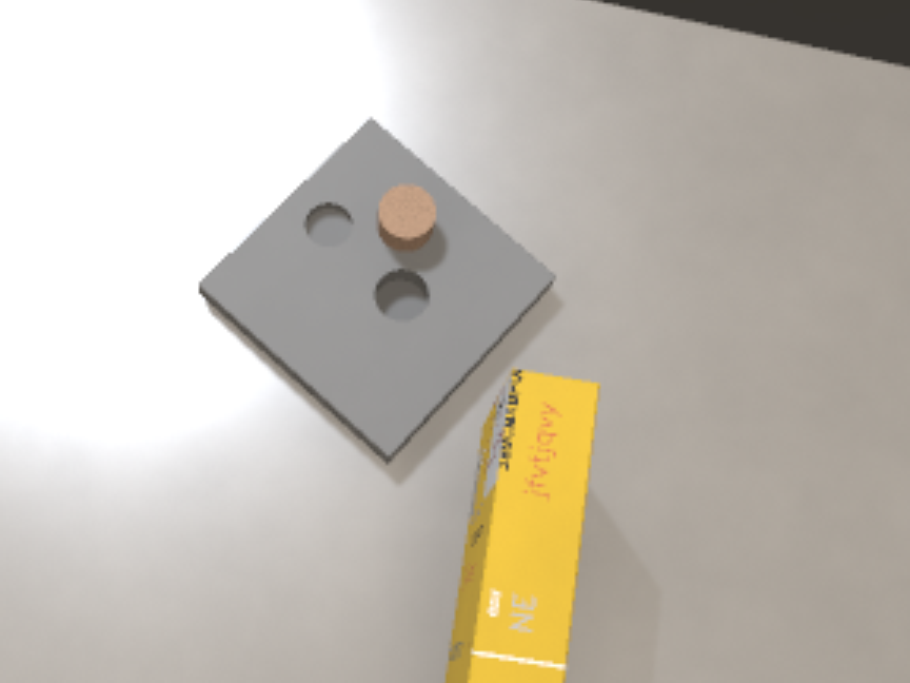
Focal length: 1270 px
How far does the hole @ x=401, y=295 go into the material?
1.5 centimetres
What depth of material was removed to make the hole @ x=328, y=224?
0.7 centimetres
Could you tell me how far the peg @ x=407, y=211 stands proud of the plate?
1.8 centimetres
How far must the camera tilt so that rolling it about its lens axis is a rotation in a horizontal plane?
17°
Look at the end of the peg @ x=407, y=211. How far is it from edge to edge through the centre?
2.6 centimetres
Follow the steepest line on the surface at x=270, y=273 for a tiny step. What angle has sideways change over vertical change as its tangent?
90°
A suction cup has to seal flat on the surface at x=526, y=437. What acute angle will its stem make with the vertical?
0°
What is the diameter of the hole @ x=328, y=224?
2.2 centimetres
